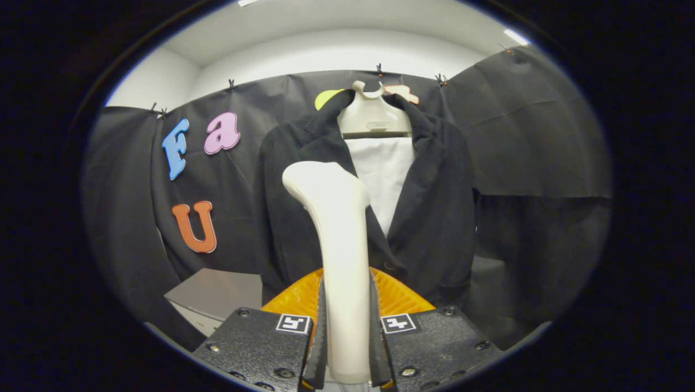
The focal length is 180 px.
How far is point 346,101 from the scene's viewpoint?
312 millimetres

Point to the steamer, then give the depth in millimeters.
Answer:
[338,234], 121 millimeters

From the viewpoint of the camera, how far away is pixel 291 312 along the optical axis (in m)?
0.071

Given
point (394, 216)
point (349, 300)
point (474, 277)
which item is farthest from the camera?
point (474, 277)

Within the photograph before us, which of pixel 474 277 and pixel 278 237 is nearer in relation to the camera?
pixel 278 237

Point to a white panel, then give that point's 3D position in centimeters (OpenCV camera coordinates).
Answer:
(384, 172), at (5.8, -4.2, 27.7)

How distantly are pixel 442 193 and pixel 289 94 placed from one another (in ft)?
2.566

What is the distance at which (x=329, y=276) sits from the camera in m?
0.108

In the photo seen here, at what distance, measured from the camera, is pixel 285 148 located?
0.891 ft

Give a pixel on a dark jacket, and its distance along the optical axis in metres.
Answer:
(434, 217), 0.272 metres

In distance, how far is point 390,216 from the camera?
10.52 inches

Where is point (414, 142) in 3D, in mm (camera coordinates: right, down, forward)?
(114, -105, 279)

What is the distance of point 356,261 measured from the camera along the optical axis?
0.113 metres

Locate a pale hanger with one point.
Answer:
(373, 116)

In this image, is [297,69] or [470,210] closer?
[470,210]

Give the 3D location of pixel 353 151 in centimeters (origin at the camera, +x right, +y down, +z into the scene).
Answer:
(1.0, -8.0, 27.7)

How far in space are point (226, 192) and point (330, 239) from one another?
28.98 inches

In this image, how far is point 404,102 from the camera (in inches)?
12.19

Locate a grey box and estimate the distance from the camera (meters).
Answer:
(217, 292), 0.366 meters

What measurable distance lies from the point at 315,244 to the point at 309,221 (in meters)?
0.040

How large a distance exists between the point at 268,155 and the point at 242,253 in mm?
635

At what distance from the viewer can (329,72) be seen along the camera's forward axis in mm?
694
